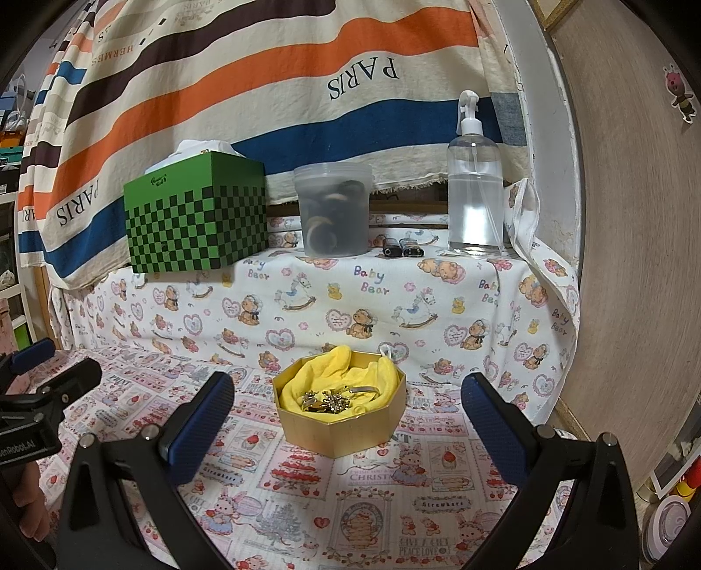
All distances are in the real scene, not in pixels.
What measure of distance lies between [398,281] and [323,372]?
0.13 m

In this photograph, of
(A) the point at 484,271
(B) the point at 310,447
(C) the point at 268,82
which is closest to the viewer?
(B) the point at 310,447

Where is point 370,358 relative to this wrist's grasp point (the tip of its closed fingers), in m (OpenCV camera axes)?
(0.023, 0.032, 0.156)

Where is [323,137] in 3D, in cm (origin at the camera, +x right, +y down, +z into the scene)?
(-3.5, -22.1, 32.6)

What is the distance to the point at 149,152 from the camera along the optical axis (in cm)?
29.6

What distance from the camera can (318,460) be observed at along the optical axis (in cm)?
18.9

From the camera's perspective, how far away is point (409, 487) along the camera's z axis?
15.7 centimetres

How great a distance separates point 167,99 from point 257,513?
0.55 m

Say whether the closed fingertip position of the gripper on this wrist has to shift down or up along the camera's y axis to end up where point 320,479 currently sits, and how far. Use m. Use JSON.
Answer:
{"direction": "down", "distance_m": 0.103}

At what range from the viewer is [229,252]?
11.08 inches

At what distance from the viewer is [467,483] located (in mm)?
155

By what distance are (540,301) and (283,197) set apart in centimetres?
36.1

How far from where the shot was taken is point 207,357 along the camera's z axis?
0.34 m

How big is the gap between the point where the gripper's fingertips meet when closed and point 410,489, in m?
0.12

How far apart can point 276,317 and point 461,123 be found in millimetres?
320

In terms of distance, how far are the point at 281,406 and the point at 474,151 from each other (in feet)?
1.11

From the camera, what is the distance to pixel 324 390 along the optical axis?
259 mm

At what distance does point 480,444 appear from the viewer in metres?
0.20

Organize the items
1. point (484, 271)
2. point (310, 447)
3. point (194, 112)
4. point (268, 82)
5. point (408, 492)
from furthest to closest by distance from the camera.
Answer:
1. point (194, 112)
2. point (268, 82)
3. point (484, 271)
4. point (310, 447)
5. point (408, 492)

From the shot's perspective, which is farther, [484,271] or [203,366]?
[203,366]

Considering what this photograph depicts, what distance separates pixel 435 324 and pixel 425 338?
0.062 feet

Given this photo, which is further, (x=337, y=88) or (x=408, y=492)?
(x=337, y=88)

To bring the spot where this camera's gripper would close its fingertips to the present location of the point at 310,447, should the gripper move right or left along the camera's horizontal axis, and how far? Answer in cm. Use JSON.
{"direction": "left", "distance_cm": 3.3}

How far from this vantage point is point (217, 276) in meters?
0.29

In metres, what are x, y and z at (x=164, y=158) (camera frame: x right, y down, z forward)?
(-0.303, -0.226, 0.321)

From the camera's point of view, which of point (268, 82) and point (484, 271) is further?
point (268, 82)

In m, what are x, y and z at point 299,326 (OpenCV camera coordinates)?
(-0.056, 0.034, 0.299)
